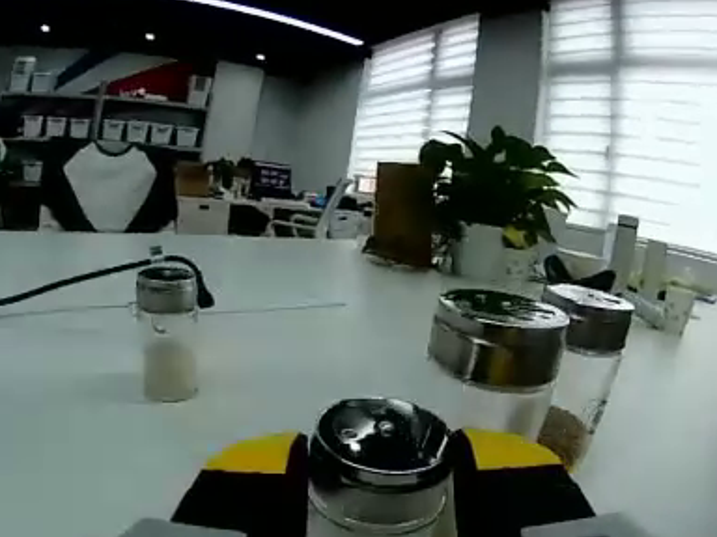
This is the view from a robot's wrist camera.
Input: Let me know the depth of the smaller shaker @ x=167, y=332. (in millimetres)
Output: 236 millimetres
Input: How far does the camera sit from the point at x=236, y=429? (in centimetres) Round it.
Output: 23 centimetres
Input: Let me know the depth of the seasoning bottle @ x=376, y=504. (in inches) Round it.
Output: 4 inches
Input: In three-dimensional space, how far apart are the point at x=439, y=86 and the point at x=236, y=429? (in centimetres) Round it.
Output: 357 centimetres
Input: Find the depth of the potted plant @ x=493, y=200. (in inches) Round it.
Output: 33 inches
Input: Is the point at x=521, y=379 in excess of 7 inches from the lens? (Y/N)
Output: N
